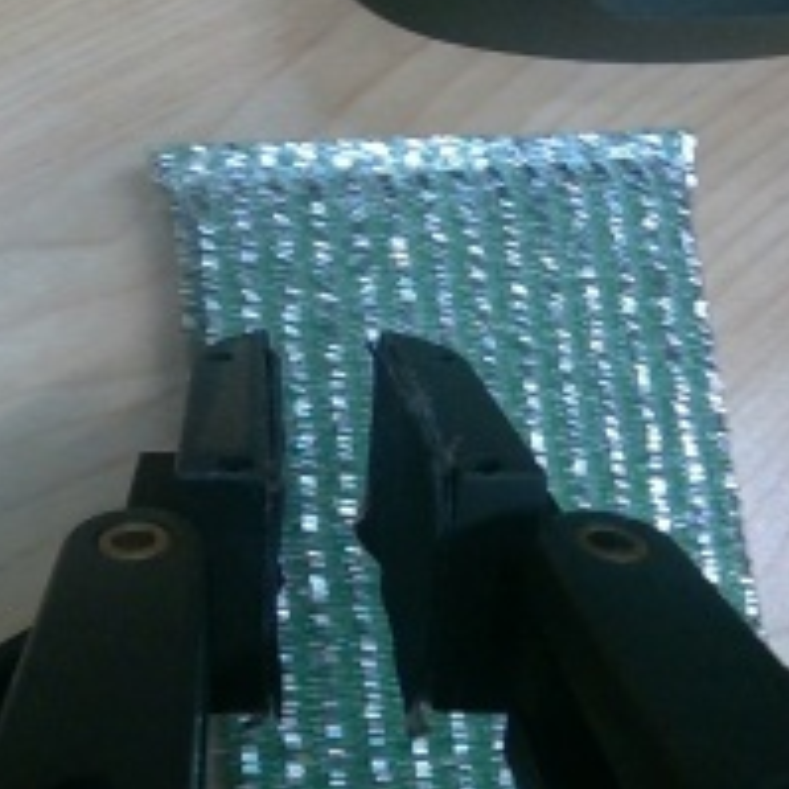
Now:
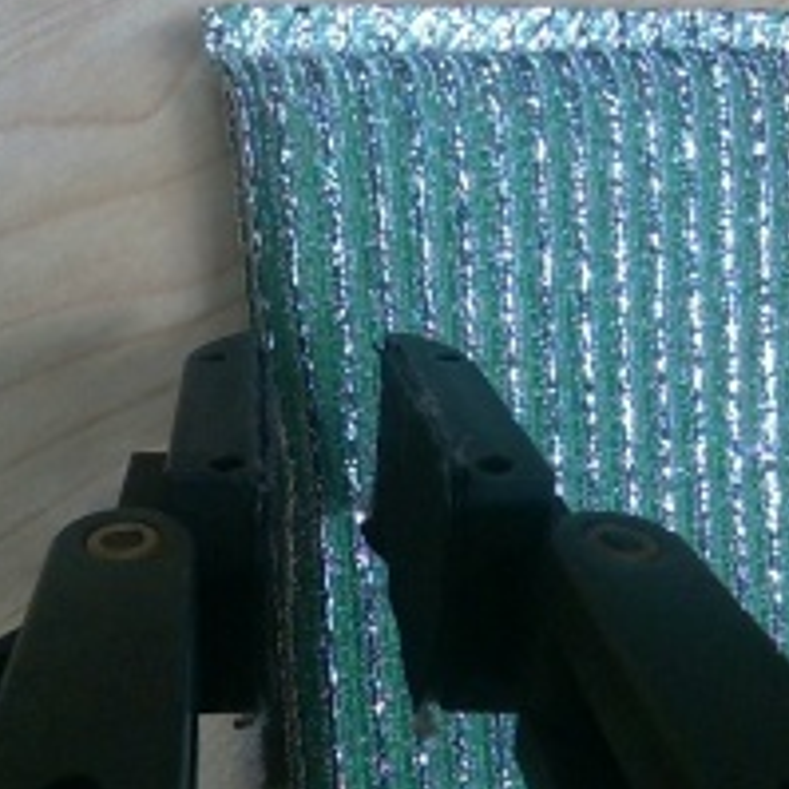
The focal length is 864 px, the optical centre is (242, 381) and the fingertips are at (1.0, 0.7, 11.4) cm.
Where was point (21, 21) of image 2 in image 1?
[20, 170]
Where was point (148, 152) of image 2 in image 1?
[114, 267]
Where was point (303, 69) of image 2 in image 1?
[230, 190]
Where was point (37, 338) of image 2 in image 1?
[19, 413]
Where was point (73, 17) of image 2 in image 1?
[60, 167]
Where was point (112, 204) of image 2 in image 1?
[83, 307]
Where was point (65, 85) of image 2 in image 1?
[50, 216]
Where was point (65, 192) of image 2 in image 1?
[45, 298]
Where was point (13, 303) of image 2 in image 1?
[1, 384]
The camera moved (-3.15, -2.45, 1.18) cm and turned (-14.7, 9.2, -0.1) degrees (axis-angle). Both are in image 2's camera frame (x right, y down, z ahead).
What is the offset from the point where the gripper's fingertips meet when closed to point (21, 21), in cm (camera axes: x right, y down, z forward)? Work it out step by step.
Match in image 1: (20, 170)
Lens distortion: small
Corrected for the turn = (20, 170) rotated by (14.7, -9.2, 0.1) degrees = (-170, -110)
Disparity in x = -170 − 21 = -191 px
Pixels from centre = -170 − 242 = -412 px
Depth = (focal length × move right − pixels from centre × move ahead) ÷ disparity = (864 × (-3.15) − (-412) × 1.18) ÷ (-191) = (-2721.6 − (-486.16)) ÷ (-191) = -2235.44 ÷ (-191) = 11.7 cm
Right of the camera = (x − centre x) × depth ÷ focal length = (21 − 242) × 11.7 ÷ 864 = -3.0 cm
Down from the camera = (y − centre y) × depth ÷ focal length = (21 − 381) × 11.7 ÷ 864 = -4.9 cm
From the fingertips = (right, down, depth) − fingertips = (-3.0, -4.9, 11.7) − (1.0, 0.7, 11.4) = (-4.0, -5.6, 0.3) cm
If I closed now, would that point be between the fingertips? no
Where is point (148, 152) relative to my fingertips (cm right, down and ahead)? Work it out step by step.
Match in image 1: (114, 267)
Lens distortion: small
Corrected for the turn = (114, 267) rotated by (14.7, -9.2, 0.1) degrees = (-48, 18)
Disparity in x = -48 − 148 = -196 px
Pixels from centre = -48 − 242 = -290 px
Depth = (focal length × move right − pixels from centre × move ahead) ÷ disparity = (864 × (-3.15) − (-290) × 1.18) ÷ (-196) = (-2721.6 − (-342.2)) ÷ (-196) = -2379.4 ÷ (-196) = 12.1 cm
Right of the camera = (x − centre x) × depth ÷ focal length = (148 − 242) × 12.1 ÷ 864 = -1.3 cm
Down from the camera = (y − centre y) × depth ÷ focal length = (152 − 381) × 12.1 ÷ 864 = -3.2 cm
From the fingertips = (right, down, depth) − fingertips = (-1.3, -3.2, 12.1) − (1.0, 0.7, 11.4) = (-2.3, -3.9, 0.7) cm
If I closed now, would that point be between the fingertips? no
